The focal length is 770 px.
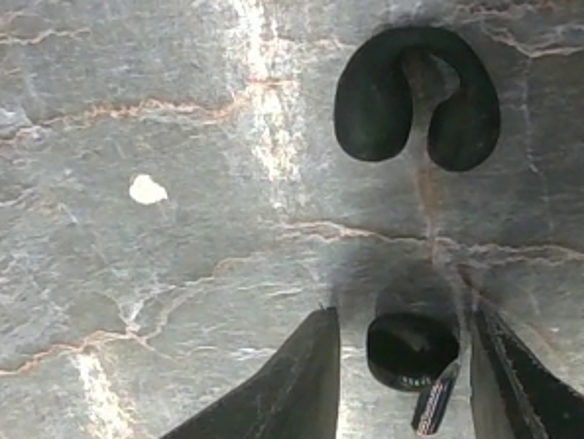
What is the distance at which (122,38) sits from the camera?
138mm

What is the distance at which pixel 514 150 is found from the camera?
128 millimetres

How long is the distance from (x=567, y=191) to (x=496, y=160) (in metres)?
0.014

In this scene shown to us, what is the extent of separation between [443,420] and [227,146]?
2.89 inches

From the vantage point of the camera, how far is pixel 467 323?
5.82 inches

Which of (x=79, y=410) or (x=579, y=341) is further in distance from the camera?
(x=79, y=410)

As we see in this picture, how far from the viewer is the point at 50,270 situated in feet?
0.550

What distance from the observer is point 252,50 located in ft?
0.434

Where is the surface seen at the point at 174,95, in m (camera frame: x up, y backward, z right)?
(0.022, -0.140, -0.020)

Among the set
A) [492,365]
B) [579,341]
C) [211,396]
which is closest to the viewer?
[492,365]

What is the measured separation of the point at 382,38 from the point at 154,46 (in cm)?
4.1

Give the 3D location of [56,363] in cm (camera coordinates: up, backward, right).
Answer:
(-3.2, -18.1, -5.2)

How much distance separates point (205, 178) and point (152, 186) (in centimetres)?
1.1

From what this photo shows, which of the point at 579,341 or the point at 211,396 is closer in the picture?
the point at 579,341

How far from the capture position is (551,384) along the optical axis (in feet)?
0.327

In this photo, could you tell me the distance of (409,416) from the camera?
0.535 ft

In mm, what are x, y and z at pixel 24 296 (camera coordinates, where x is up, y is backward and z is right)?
(-16, -173, -56)

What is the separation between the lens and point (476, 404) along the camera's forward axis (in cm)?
13.3

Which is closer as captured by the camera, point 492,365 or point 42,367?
point 492,365

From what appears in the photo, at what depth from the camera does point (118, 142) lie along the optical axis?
0.487ft

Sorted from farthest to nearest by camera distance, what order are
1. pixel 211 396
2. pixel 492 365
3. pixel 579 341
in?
pixel 211 396 → pixel 579 341 → pixel 492 365

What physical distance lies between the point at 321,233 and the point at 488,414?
0.051 m

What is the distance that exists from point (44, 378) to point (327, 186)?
86mm
